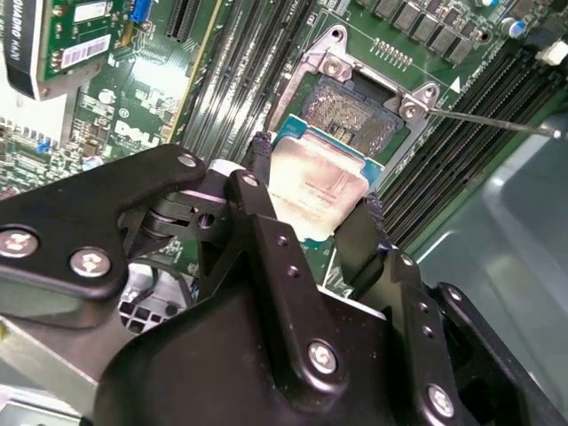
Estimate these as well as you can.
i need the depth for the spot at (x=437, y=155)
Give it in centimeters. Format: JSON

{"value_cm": 19.6}

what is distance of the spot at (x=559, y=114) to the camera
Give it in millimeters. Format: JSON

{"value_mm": 181}

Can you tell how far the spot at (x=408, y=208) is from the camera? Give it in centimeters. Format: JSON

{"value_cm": 21.8}

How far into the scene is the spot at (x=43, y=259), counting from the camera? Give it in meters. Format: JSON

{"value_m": 0.057}

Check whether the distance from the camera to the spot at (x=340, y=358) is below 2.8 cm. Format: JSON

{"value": false}

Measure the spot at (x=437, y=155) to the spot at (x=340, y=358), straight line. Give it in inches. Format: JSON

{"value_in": 6.4}

